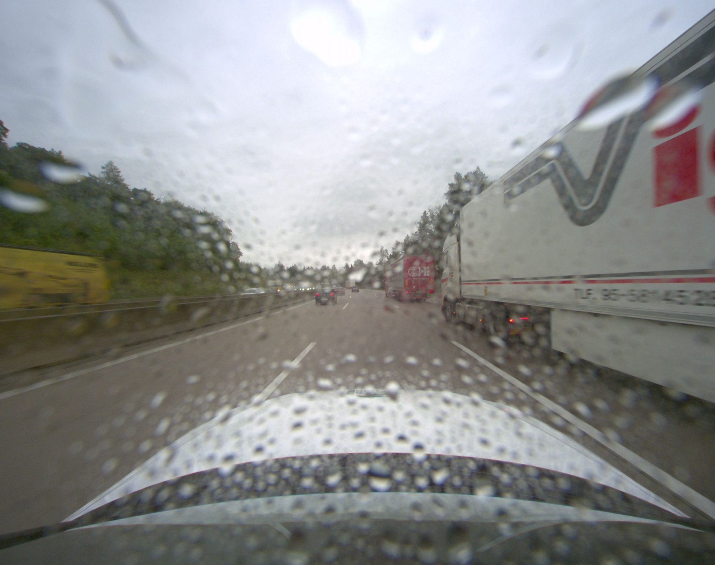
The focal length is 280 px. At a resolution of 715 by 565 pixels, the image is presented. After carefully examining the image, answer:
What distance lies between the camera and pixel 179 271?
55750mm

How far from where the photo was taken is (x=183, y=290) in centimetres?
4825

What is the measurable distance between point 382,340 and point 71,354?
7.15 m

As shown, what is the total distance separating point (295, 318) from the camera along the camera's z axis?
1377 centimetres

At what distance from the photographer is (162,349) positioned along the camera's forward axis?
740cm

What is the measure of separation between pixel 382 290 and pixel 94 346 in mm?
17701

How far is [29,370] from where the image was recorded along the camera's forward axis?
558 centimetres

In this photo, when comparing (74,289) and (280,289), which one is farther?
(280,289)

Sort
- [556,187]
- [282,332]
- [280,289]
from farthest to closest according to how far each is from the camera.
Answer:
[280,289], [282,332], [556,187]

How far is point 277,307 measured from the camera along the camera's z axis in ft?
68.1

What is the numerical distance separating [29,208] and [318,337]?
56794mm

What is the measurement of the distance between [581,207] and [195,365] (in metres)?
7.36

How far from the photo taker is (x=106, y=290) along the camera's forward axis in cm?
1996

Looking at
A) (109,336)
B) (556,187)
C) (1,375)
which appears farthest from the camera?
(109,336)

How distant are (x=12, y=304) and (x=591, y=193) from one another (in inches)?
935

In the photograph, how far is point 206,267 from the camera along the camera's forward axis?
232 ft

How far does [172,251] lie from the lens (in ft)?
174

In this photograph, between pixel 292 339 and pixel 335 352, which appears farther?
pixel 292 339

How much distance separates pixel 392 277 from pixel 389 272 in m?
0.53

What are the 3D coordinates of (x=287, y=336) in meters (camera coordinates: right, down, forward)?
(-2.16, 1.66, 8.72)

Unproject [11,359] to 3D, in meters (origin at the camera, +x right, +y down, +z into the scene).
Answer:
(-6.42, 1.41, 5.39)

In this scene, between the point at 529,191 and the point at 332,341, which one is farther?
the point at 332,341

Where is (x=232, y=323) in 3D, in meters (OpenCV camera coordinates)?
(-5.66, 1.82, 12.80)
